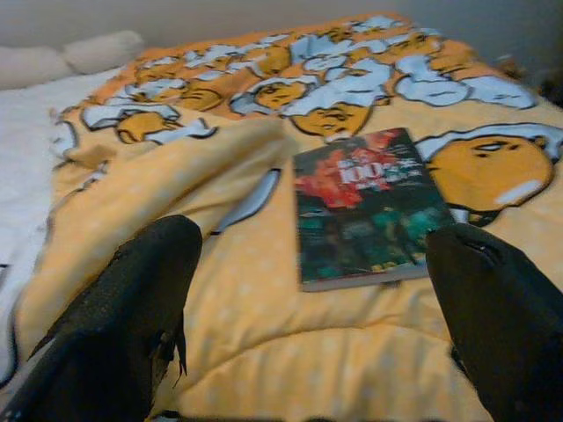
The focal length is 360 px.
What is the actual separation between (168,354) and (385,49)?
90.1 cm

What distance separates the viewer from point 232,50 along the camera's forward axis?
1108 millimetres

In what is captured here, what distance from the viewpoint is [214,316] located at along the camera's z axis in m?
0.308

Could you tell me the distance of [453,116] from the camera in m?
0.482

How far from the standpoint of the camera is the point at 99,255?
0.321m

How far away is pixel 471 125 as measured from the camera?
45.1 cm

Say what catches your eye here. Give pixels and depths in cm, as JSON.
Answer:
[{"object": "yellow blanket", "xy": [265, 334], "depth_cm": 29.6}, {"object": "book", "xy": [365, 207], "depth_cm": 35.3}]

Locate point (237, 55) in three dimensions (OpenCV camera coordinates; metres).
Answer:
(-0.135, -0.455, 1.036)

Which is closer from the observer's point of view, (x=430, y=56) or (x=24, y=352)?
(x=24, y=352)

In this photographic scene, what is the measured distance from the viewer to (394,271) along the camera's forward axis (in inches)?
11.55

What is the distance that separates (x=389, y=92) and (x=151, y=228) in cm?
58.7

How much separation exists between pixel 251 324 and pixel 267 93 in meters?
0.530

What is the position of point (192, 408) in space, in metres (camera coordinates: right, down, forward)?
(-0.075, 0.160, 0.294)

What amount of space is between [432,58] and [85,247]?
2.328ft

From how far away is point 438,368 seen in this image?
0.874ft

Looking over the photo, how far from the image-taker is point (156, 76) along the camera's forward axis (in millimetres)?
1004

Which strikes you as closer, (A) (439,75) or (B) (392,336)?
(B) (392,336)

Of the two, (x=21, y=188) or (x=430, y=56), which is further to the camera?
(x=430, y=56)
